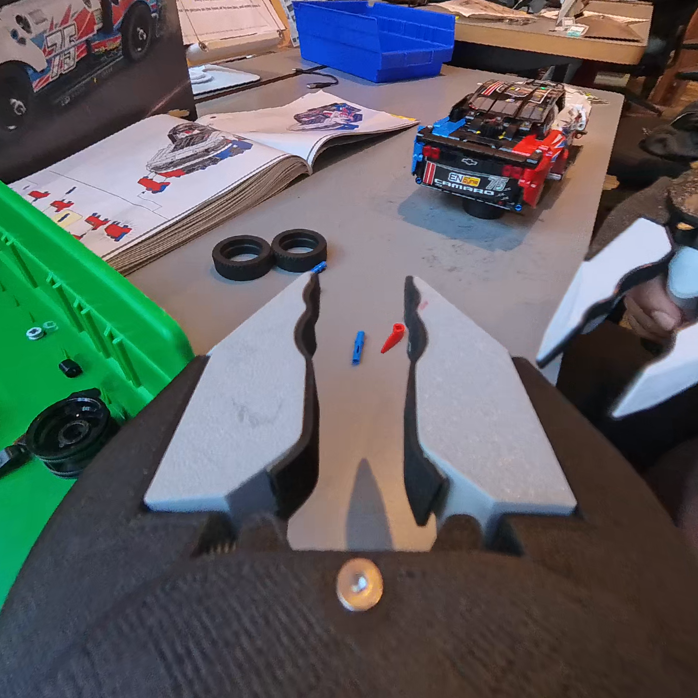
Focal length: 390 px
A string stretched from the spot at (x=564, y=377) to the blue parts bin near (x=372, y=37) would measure 69 cm.
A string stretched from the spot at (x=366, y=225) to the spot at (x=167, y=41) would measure 33 cm.
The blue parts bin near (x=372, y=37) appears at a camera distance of 65 cm.
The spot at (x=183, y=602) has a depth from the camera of 5 cm.
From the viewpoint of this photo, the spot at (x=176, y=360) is 11 cm away.
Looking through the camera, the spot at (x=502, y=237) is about 34 cm away.
